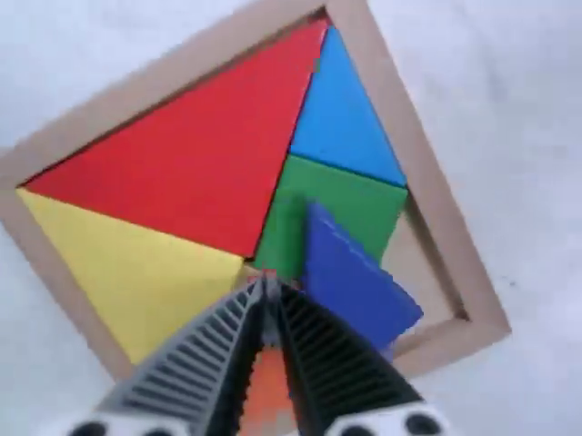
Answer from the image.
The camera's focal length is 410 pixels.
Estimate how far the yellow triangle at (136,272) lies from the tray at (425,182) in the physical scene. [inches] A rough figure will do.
It comes to 3in.
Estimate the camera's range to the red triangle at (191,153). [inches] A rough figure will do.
Roughly 4in from the viewpoint.
